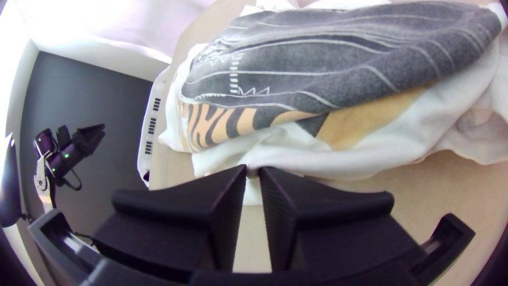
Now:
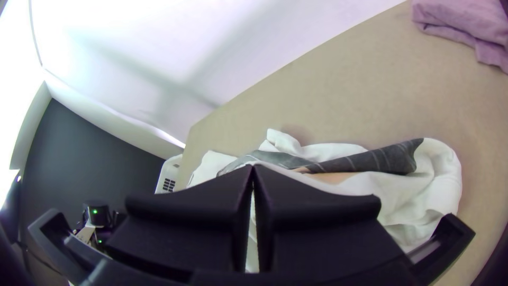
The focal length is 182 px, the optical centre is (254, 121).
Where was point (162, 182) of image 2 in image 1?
[151, 104]
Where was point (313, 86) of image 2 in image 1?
out of view
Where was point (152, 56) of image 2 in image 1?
out of view
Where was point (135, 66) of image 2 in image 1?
out of view
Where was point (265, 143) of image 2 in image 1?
[255, 9]
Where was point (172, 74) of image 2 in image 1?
out of view
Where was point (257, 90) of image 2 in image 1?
out of view
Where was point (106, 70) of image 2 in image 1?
out of view
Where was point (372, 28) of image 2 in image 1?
out of view
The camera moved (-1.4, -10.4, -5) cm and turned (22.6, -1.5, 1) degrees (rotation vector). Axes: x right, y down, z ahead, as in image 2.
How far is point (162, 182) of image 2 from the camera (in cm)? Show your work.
Same point in image 1: (151, 104)
Lens distortion: too large to triangulate
Depth by eye ≈ 101.8 cm
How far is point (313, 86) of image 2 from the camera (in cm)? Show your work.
Same point in image 1: out of view, so can't triangulate
Depth by eye ≈ 33.9 cm
